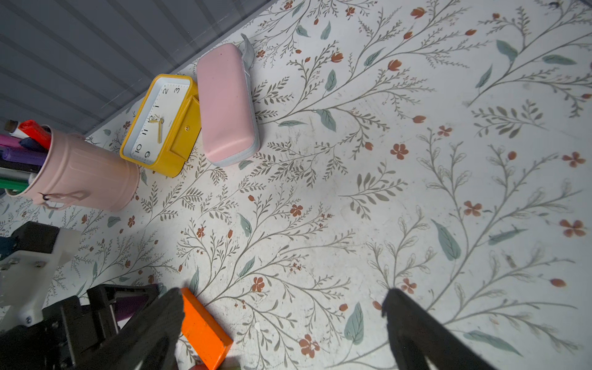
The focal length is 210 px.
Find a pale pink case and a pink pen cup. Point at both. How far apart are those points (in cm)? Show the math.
Pale pink case: pixel (229, 135), depth ≈ 25.8 cm
Pink pen cup: pixel (85, 176), depth ≈ 28.7 cm
Difference in the image plane ≈ 21.3 cm
Depth difference = 28.7 - 25.8 = 2.9 cm
Total distance = sqrt(difference in the image plane^2 + depth difference^2) = sqrt(21.3^2 + 2.9^2) = 21.5 cm
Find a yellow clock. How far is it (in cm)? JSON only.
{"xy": [163, 133], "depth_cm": 32.2}
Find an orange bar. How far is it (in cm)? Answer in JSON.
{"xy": [206, 335], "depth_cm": 22.8}
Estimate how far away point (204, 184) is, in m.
0.307
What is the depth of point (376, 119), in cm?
24.5
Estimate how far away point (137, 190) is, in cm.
35.2
